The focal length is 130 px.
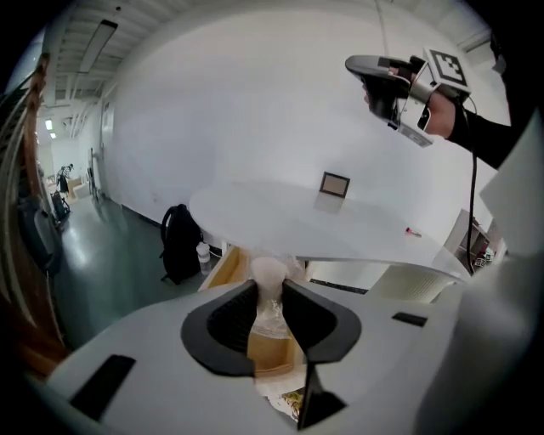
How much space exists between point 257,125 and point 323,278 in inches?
44.83

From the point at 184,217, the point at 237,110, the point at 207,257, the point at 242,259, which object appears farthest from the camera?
the point at 207,257

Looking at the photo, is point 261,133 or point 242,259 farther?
point 261,133

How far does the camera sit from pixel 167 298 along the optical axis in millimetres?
739

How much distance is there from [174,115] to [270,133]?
2.657 ft

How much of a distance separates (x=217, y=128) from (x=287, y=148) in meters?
0.47

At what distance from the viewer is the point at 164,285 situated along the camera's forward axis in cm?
81.2

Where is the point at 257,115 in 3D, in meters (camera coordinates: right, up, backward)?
(-0.065, 0.574, -0.607)

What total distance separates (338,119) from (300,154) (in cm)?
27.9

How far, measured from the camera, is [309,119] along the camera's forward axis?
21.82 inches

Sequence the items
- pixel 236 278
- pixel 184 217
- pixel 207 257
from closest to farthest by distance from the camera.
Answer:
pixel 236 278 < pixel 184 217 < pixel 207 257

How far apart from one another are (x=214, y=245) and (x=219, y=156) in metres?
0.77

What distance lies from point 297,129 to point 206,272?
1.18m

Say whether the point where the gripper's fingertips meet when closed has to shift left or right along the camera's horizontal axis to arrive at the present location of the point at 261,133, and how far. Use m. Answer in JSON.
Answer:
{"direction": "left", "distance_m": 0.049}

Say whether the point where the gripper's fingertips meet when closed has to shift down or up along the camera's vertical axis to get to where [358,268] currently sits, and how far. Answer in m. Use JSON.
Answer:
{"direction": "down", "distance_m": 0.313}

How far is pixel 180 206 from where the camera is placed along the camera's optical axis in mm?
798

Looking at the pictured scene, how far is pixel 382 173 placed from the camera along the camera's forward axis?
554 mm

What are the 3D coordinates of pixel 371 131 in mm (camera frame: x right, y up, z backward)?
(540, 457, -488)

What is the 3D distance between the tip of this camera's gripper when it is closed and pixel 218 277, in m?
0.26

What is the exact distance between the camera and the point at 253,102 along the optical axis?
1.892 ft

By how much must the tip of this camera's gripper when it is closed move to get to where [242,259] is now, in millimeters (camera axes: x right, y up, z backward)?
(-104, -99, -344)

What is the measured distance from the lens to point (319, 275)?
0.90 m

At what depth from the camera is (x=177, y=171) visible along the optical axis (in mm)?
882

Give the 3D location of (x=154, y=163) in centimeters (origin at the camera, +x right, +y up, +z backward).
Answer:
(-107.9, 51.5, -91.6)

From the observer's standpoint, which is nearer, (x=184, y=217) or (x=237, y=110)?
(x=237, y=110)

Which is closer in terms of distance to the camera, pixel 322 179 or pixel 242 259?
pixel 242 259

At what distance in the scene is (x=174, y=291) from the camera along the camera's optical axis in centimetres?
79.5
